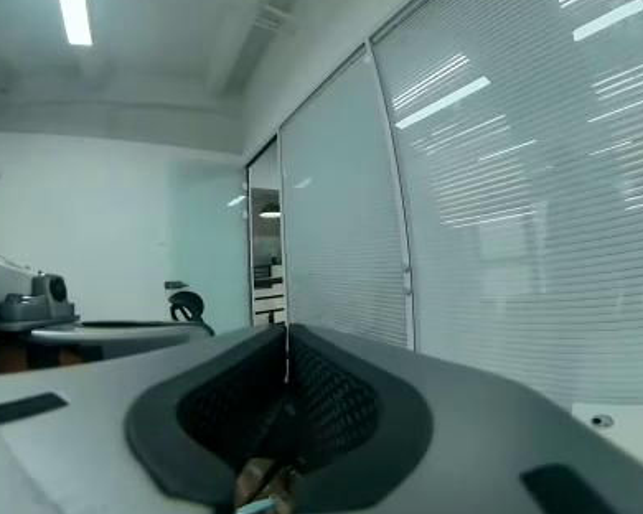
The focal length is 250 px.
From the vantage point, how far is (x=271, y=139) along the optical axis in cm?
202.3

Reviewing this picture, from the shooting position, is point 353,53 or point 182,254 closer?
point 353,53

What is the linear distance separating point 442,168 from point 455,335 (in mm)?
618

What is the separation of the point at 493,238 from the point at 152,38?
3.165 meters

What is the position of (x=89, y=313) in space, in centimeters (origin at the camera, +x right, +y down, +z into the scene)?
(-215.9, 65.3, 182.2)

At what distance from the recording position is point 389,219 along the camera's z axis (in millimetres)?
1087

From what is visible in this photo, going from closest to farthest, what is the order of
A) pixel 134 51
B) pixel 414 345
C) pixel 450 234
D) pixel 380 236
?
pixel 450 234
pixel 414 345
pixel 380 236
pixel 134 51

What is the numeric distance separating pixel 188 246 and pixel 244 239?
601 millimetres

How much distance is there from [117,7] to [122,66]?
2.651 feet

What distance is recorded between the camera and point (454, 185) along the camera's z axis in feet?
2.739

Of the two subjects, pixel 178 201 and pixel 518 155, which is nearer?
pixel 518 155

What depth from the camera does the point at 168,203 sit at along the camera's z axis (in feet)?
7.211

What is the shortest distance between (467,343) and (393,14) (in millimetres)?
1485

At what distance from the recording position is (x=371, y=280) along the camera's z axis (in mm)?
1208

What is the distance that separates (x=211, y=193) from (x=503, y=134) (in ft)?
8.304

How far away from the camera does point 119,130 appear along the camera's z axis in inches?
74.59

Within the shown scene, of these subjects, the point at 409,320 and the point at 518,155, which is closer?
the point at 518,155

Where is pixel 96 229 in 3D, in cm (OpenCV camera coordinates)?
(-214.9, -16.8, 183.9)

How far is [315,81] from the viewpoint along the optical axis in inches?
55.29

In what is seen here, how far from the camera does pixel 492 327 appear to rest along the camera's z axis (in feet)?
2.525

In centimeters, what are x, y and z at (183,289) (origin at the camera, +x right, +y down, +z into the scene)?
(-135.1, 36.1, 228.0)

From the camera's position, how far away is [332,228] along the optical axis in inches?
55.80

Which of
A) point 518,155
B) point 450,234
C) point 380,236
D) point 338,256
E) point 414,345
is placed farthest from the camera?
point 338,256
